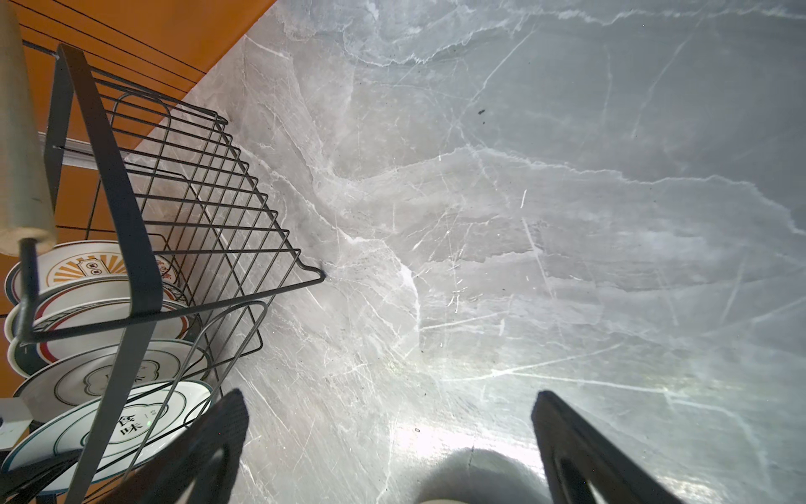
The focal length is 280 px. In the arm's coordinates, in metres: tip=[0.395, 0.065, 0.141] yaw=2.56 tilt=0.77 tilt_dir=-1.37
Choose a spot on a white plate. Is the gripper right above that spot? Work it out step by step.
White plate: pixel (60, 436)
Going straight down, the gripper lands at: (491, 327)
Gap right in the picture: about -0.427 m
Gap up in the picture: about -0.137 m
Picture right, in the arm's axes = (cos(yaw), sin(yaw)) = (cos(2.56), sin(2.56)) = (-0.836, 0.549)
Picture up, in the arm's axes = (-sin(yaw), cos(yaw)) = (-0.549, -0.836)
Move = gap right * picture right + gap up * picture up = -0.427 * (-0.836, 0.549) + (-0.137) * (-0.549, -0.836) = (0.432, -0.120) m
New position = tip + move = (0.395, 0.065) + (0.432, -0.120) = (0.827, -0.055) m
Length of the move = sqrt(0.432^2 + (-0.120)^2) = 0.448 m
Lined up (within 0.02 m)? 0.448 >= 0.02, so no
